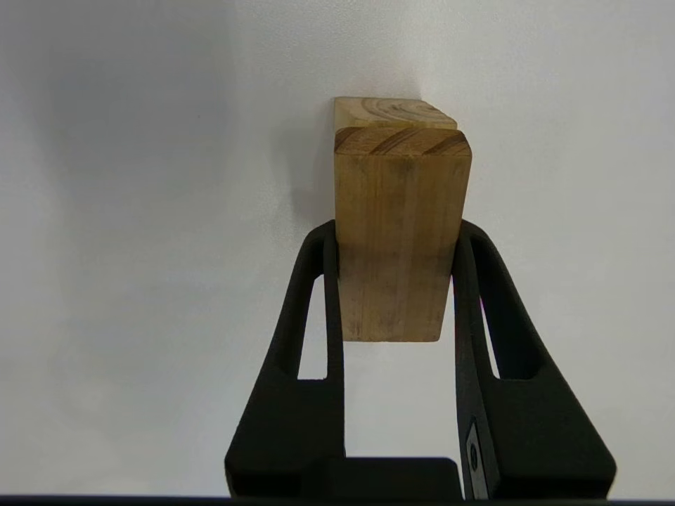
[INFO] viewer distance to the spot at (460,109): 18.0 cm
[INFO] the spot at (380,277) depth: 13.7 cm
[INFO] further back: the spot at (33,444) or the spot at (114,178): The spot at (33,444)
[INFO] the spot at (589,284) z distance from camera: 24.4 cm
